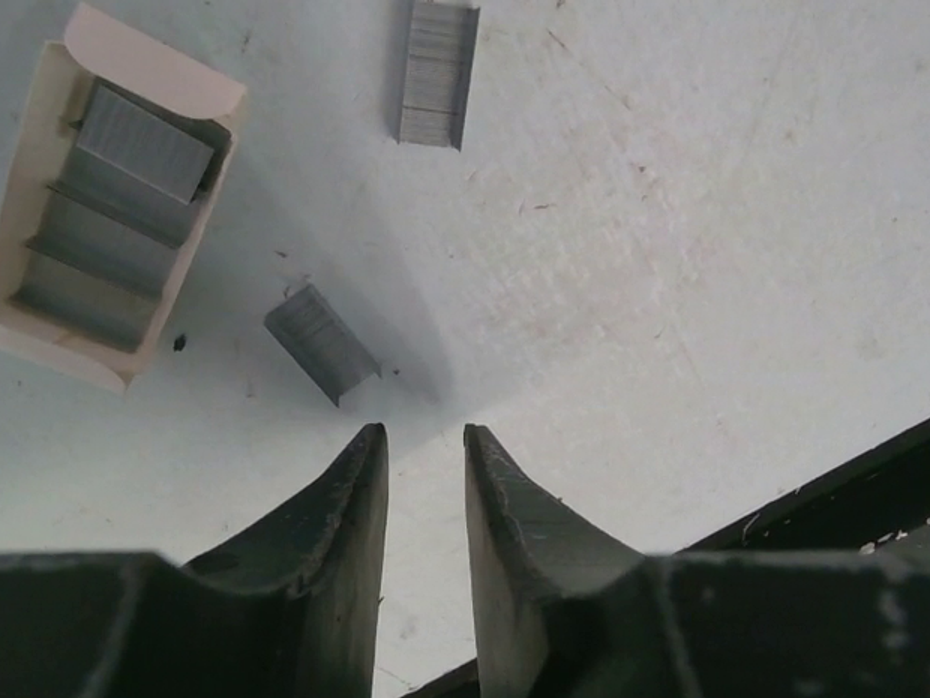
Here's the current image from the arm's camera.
estimated depth of the box near (80, 285) (millimetres) = 129
length of the box near (80, 285) (millimetres) = 65
